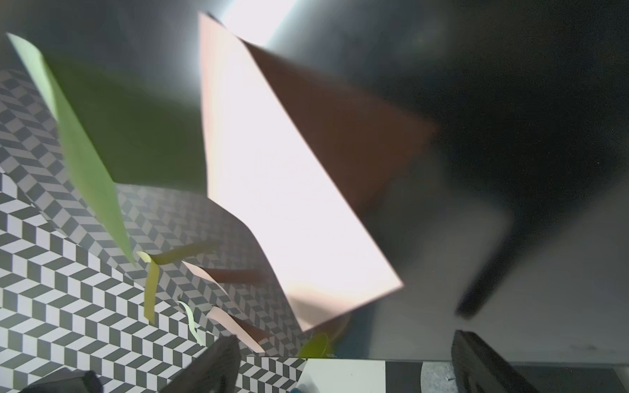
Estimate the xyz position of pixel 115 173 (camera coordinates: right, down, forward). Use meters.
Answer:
(-0.102, -0.011, 0.127)

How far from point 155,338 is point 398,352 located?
52.8 cm

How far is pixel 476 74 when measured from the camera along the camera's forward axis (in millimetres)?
41

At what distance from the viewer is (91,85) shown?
8.8 centimetres

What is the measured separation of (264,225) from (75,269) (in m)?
0.53

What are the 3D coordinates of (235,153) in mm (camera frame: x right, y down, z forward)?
(-25, -13, 78)

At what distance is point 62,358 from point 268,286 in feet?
1.74

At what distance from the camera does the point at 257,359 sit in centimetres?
53.3

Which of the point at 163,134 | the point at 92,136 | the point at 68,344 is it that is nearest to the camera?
the point at 163,134

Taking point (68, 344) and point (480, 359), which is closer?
point (480, 359)

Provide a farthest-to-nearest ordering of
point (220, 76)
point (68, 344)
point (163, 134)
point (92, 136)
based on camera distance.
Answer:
point (68, 344)
point (92, 136)
point (163, 134)
point (220, 76)

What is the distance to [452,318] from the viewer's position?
0.290 feet

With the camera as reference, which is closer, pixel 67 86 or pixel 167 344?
pixel 67 86

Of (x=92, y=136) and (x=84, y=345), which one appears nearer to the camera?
(x=92, y=136)

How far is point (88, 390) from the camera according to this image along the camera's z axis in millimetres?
146

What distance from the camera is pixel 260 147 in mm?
71

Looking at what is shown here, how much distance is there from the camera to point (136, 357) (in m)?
0.46

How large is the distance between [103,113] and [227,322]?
0.23m

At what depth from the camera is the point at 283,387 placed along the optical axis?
54.7cm

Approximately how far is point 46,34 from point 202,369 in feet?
0.37

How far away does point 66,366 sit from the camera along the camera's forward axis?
1.368 ft

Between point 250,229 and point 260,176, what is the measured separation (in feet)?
0.12

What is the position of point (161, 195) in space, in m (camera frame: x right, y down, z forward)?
(-0.076, 0.000, 0.121)
